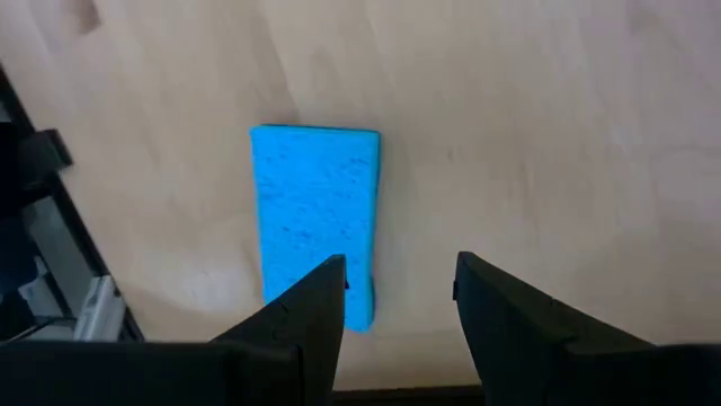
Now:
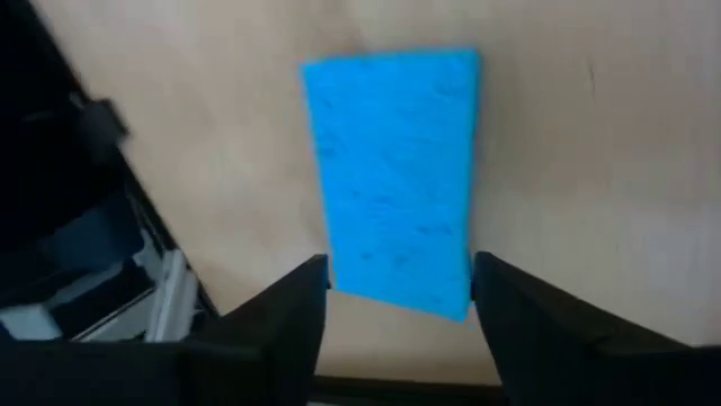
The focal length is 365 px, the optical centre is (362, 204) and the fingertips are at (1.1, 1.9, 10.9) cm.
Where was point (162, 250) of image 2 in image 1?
[89, 276]
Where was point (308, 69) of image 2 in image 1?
[255, 130]
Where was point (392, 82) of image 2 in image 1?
[318, 150]
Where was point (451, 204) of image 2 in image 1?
[358, 242]
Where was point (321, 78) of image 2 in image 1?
[265, 138]
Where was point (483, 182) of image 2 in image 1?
[380, 229]
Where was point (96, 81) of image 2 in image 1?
[42, 116]
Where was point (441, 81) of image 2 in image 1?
[353, 151]
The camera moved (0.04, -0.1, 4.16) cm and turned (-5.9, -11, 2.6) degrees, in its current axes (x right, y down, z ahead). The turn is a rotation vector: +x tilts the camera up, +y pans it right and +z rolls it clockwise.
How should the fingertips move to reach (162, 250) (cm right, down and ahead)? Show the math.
In image 1: (89, 276)
Lens distortion: small
Without the rotation = (89, 276) rotated by (5.9, 11, -2.6) degrees = (191, 241)
Disparity in x = 191 − 162 = 29 px
Pixels from centre = 191 − 362 = -171 px
Depth = (focal length × move right − pixels from centre × move ahead) ÷ disparity = (365 × 0.04 − (-171) × 4.16) ÷ 29 = (14.6 − (-711.36)) ÷ 29 = 725.96 ÷ 29 = 25.0 cm
Right of the camera = (x − centre x) × depth ÷ focal length = (162 − 362) × 25.0 ÷ 365 = -13.7 cm
Down from the camera = (y − centre y) × depth ÷ focal length = (250 − 204) × 25.0 ÷ 365 = 3.2 cm
Offset = (right, down, depth) − fingertips = (-13.7, 3.2, 25.0) − (1.1, 1.9, 10.9) = (-14.8, 1.3, 14.1) cm
Between the fingers? no
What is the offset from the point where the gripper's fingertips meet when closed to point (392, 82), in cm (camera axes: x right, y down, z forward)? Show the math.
In image 1: (318, 150)
Lens distortion: small
Without the rotation = (318, 150) rotated by (5.9, 11, -2.6) degrees = (385, 112)
Disparity in y = 112 − 82 = 30 px
Pixels from centre = 112 − 204 = -92 px
Depth = (focal length × move down − pixels from centre × move ahead) ÷ disparity = (365 × (-0.1) − (-92) × 4.16) ÷ 30 = (-36.5 − (-382.72)) ÷ 30 = 346.22 ÷ 30 = 11.5 cm
Right of the camera = (x − centre x) × depth ÷ focal length = (392 − 362) × 11.5 ÷ 365 = 0.9 cm
Down from the camera = (y − centre y) × depth ÷ focal length = (82 − 204) × 11.5 ÷ 365 = -3.8 cm
Offset = (right, down, depth) − fingertips = (0.9, -3.8, 11.5) − (1.1, 1.9, 10.9) = (-0.2, -5.7, 0.6) cm
Between the fingers? no
